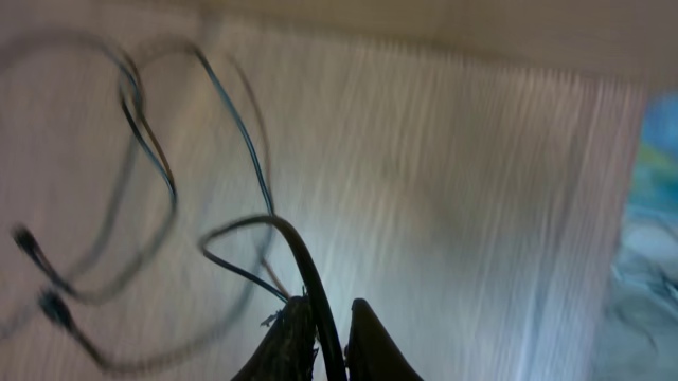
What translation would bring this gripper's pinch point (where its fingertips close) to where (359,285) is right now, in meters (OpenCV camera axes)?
(0.022, 0.053, 0.218)

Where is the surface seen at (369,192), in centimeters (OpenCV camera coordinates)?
(3.1, 0.3, 31.6)

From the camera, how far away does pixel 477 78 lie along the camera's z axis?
1.014ft

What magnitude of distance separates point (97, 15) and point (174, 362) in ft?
1.192

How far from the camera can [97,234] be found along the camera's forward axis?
34.5 cm

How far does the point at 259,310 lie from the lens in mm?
322

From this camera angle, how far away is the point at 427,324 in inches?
12.00

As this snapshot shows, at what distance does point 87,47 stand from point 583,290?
0.532 m

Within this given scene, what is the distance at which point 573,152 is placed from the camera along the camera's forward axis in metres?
0.297

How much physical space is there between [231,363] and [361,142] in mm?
242

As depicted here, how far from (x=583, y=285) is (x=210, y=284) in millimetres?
335

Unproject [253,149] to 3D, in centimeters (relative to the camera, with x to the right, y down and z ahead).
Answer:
(-7.9, -3.8, 33.0)

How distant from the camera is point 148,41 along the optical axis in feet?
1.142

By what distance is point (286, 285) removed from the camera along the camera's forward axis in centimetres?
32.1

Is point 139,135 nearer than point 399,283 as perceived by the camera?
No

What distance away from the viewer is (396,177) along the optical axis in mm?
313

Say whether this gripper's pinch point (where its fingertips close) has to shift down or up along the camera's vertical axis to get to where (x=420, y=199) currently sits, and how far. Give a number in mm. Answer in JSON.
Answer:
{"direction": "up", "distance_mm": 25}

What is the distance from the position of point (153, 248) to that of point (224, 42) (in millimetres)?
215

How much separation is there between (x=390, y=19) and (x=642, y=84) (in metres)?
0.224

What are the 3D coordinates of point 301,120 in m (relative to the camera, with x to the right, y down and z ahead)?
(-0.033, -0.065, 0.326)

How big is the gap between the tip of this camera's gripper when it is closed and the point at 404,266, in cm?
22.6

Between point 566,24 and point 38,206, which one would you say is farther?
point 38,206

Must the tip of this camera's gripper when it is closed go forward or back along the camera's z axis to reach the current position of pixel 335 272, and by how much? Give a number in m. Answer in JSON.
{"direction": "forward", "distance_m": 0.221}

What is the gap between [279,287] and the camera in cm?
32.1
